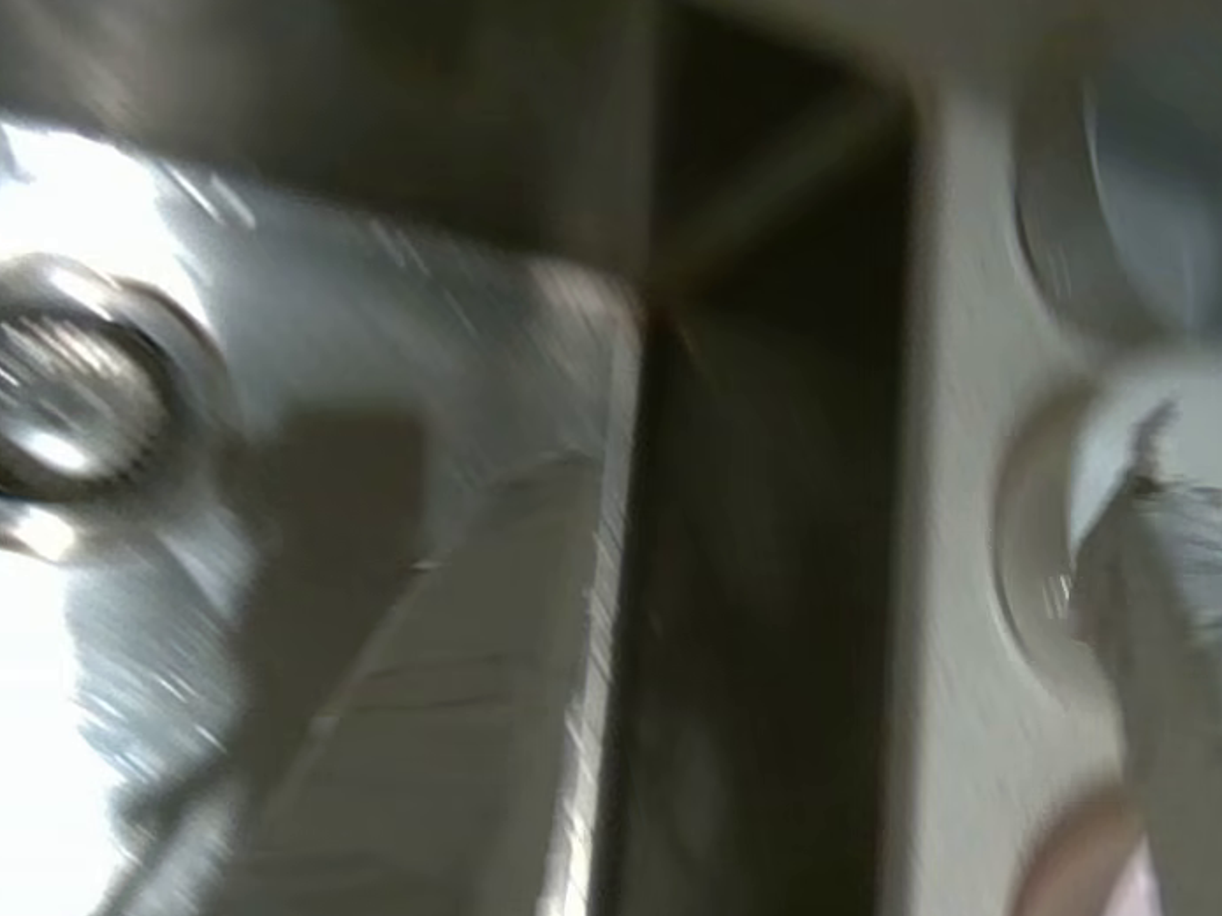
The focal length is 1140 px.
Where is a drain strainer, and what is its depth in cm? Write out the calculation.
Position in the image: (65, 401)
Opposite edges: (19, 545), (109, 281)
Size in the image = √((109 - 19)² + (545 - 281)²) = 279 px
Real size ≈ 11.7 cm
Depth = focal length · real size / size in the image = 1140 · 11.7 / 279 = 47.8 cm
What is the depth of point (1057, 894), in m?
0.360
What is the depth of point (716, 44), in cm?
37.4
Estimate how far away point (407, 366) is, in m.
0.529
